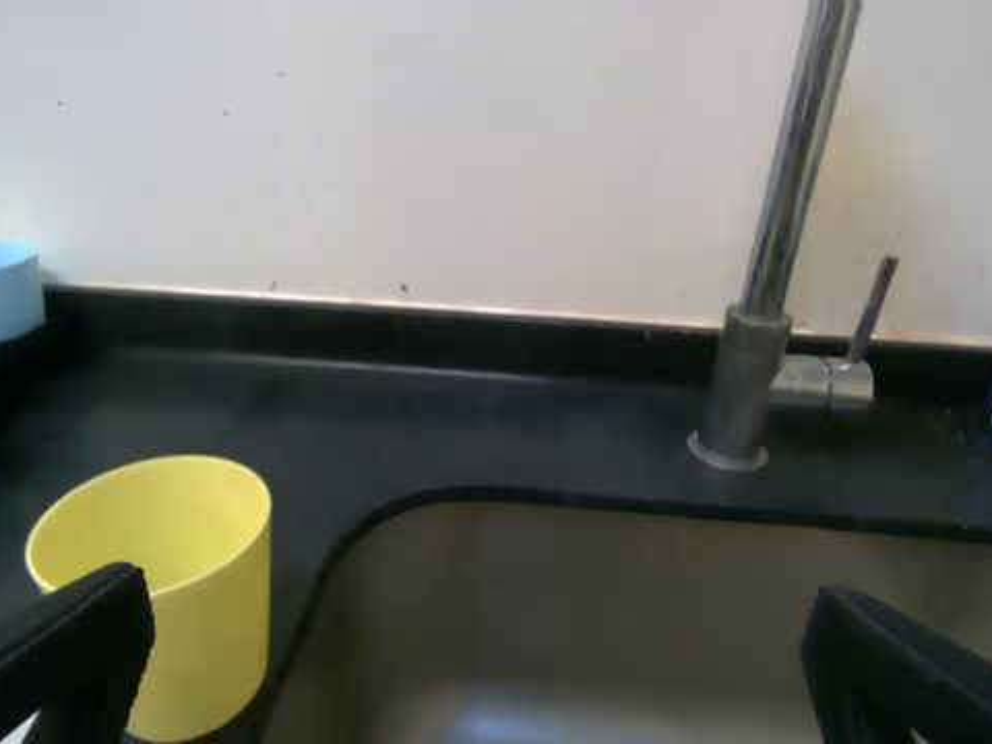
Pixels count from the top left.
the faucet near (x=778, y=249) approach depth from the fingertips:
283 millimetres
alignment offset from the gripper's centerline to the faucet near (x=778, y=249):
right: 153 millimetres and down: 37 millimetres
